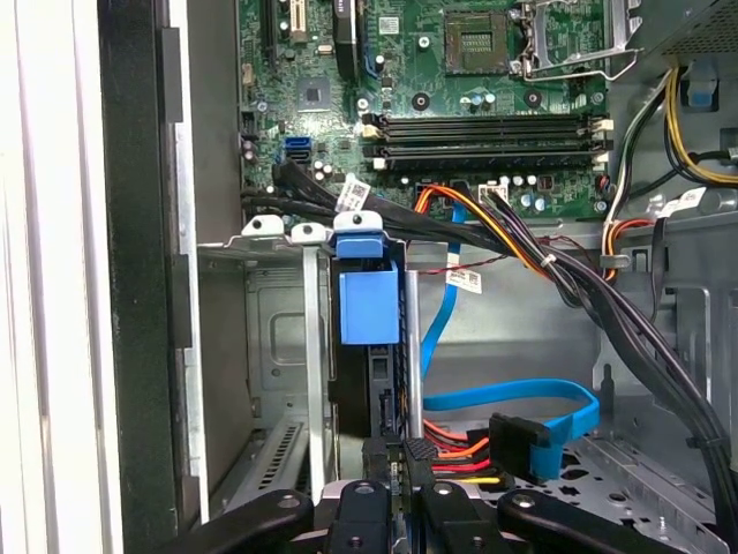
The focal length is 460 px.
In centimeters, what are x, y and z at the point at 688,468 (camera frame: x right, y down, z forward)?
(17.3, 9.9, 24.3)

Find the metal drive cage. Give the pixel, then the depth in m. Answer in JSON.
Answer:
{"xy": [271, 346], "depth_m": 0.319}

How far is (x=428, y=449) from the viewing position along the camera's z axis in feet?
0.469

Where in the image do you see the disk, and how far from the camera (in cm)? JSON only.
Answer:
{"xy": [367, 302], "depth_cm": 16.6}

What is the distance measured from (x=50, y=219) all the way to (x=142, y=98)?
9.30 inches

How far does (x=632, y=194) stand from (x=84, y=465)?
0.437 m

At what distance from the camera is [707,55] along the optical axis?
0.280 meters

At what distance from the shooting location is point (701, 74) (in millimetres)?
303

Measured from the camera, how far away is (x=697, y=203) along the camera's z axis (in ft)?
0.744

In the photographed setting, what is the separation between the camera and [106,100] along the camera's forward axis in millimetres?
148

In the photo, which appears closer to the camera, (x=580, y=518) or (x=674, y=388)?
(x=580, y=518)

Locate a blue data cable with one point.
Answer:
(506,394)

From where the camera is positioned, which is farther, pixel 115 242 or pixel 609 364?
pixel 609 364

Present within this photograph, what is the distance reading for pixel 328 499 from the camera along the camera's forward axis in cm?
11.4

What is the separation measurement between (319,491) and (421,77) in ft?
0.854

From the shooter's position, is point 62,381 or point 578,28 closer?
point 578,28

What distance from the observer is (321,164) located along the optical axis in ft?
0.988

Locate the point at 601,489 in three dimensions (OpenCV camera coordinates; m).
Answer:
(0.124, 0.109, 0.240)

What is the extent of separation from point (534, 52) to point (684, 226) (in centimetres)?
15.1

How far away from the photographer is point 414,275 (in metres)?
0.178
